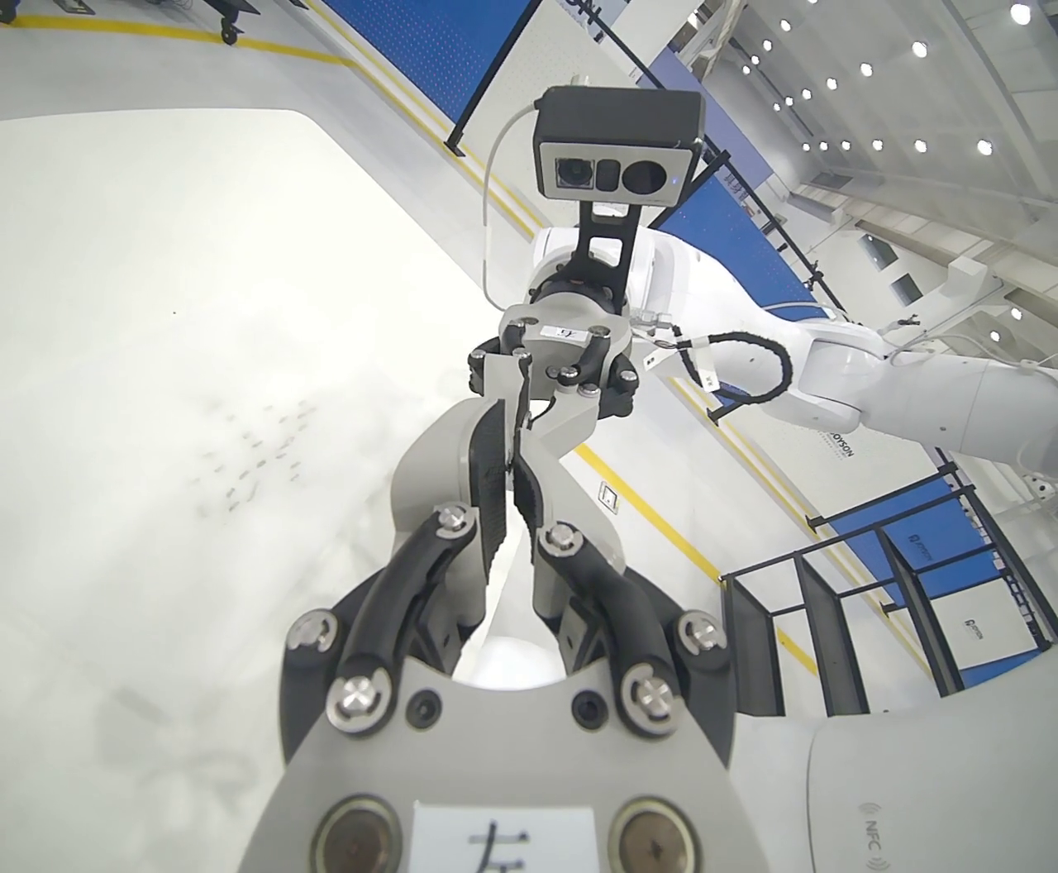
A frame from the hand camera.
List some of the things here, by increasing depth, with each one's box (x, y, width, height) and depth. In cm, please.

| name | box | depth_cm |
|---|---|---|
| black silver camera | [533, 85, 172, 123] | 14.8 |
| black metal rack | [722, 459, 336, 257] | 194.3 |
| blue partition panel | [328, 0, 199, 120] | 241.5 |
| blue partition panel | [661, 177, 160, 144] | 259.7 |

